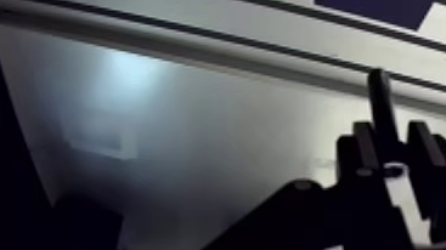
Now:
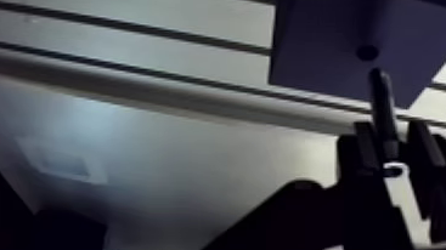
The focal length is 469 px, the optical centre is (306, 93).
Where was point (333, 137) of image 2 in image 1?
[349, 97]
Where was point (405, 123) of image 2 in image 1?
[410, 84]
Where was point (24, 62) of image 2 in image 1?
[85, 22]
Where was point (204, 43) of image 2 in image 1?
[251, 1]
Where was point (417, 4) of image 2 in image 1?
out of view
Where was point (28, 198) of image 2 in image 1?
[50, 184]
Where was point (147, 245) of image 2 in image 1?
[160, 241]
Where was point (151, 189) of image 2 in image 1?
[177, 165]
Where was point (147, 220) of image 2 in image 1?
[166, 205]
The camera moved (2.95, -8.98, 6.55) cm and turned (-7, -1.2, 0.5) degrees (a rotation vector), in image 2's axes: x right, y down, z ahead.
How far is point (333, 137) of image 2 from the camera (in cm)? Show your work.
Same point in image 1: (349, 97)
Lens distortion: small
With the camera's turn undone = (349, 97) rotated by (7, 1.2, -0.5) degrees = (359, 39)
Shift in y = 39 - 137 = -98 px
Pixels from centre = 39 - 93 = -54 px
Depth = (focal length * move down - pixels from centre * move ahead) / shift = (469 * (-8.98) - (-54) * 6.55) / (-98) = (-4211.62 - (-353.7)) / (-98) = -3857.92 / (-98) = 39.4 cm
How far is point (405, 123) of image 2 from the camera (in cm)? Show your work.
Same point in image 1: (410, 84)
Lens distortion: small
With the camera's turn undone = (410, 84) rotated by (7, 1.2, -0.5) degrees = (421, 25)
Shift in y = 25 - 123 = -98 px
Pixels from centre = 25 - 93 = -68 px
Depth = (focal length * move down - pixels from centre * move ahead) / shift = (469 * (-8.98) - (-68) * 6.55) / (-98) = (-4211.62 - (-445.4)) / (-98) = -3766.22 / (-98) = 38.4 cm
